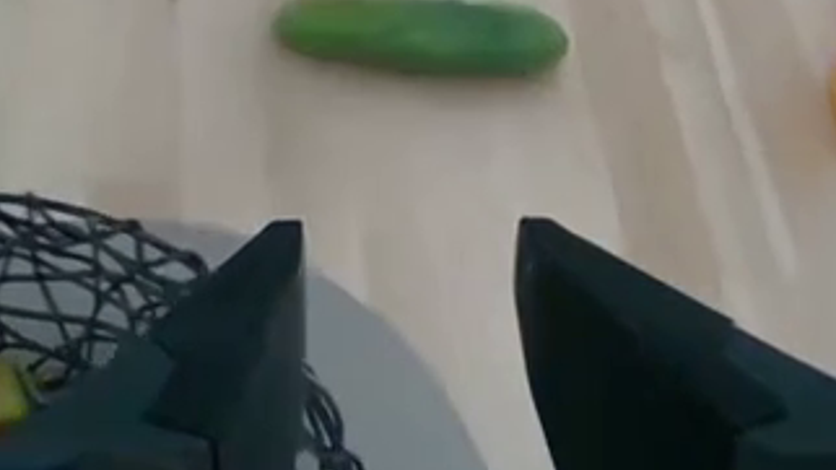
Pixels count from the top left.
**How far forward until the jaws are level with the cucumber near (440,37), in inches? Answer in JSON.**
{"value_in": 13.9}

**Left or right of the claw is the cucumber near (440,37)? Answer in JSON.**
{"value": "right"}

